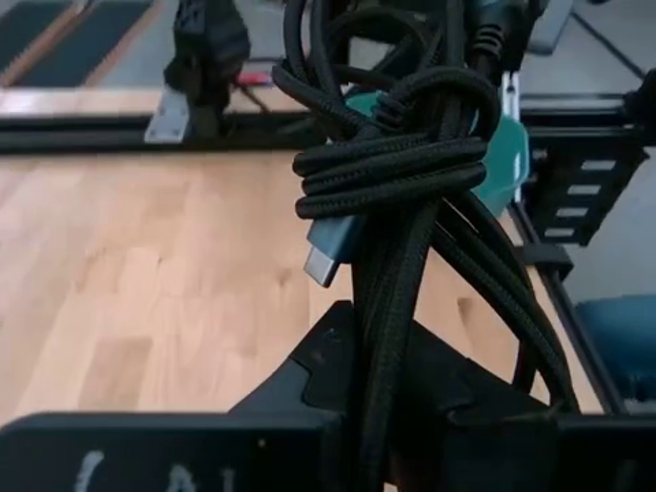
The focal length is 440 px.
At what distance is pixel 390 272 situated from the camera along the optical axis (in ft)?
0.282

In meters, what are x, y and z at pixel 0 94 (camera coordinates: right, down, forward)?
(-0.504, -0.232, 0.667)

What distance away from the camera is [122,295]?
0.420 metres

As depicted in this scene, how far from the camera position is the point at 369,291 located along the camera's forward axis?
0.298ft

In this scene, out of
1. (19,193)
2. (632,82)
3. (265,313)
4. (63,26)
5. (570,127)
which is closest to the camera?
(265,313)

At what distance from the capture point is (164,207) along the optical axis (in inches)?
20.01

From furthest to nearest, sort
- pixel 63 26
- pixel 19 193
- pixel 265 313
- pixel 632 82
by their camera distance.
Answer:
pixel 63 26
pixel 632 82
pixel 19 193
pixel 265 313

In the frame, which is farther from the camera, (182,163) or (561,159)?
(561,159)

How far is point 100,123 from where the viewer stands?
0.597 metres

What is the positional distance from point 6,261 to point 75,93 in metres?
0.346

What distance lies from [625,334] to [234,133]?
601 mm

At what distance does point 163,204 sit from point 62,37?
307.8cm

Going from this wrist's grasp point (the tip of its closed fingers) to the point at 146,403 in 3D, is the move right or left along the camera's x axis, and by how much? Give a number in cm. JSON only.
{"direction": "left", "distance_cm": 15.2}

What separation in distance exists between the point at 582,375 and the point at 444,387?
14.77 inches

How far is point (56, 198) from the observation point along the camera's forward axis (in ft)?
1.683

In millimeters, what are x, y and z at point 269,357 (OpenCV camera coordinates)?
(-50, 96, 378)

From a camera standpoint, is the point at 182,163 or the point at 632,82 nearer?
the point at 182,163

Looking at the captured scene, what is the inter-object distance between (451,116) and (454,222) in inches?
0.83

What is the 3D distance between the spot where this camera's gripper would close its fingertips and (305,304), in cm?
31.2

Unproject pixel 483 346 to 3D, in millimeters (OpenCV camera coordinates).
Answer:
(136, 89, 391)

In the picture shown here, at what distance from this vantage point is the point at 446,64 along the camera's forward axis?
0.301 ft

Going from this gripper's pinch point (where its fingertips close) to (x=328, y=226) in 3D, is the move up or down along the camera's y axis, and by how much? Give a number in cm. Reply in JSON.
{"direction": "up", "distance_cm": 2.4}

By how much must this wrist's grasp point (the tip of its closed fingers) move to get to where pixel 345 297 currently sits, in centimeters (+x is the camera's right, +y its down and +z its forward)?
(0.8, 2.9, 31.3)

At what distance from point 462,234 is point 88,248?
0.463 m

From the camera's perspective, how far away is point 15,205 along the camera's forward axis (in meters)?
0.503

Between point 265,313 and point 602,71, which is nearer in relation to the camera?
point 265,313

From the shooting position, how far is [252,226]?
0.490 meters
